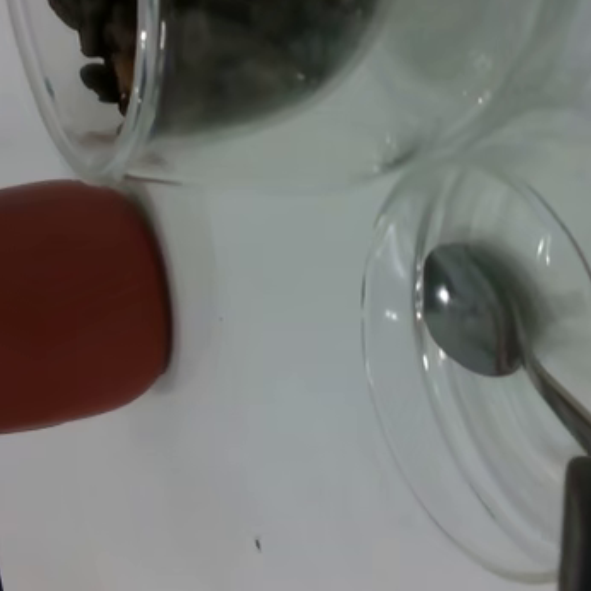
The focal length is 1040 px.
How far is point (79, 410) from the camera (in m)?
0.390
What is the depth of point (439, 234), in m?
0.224
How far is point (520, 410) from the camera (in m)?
0.209
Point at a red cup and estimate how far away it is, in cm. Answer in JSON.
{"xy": [28, 289], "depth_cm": 36.0}
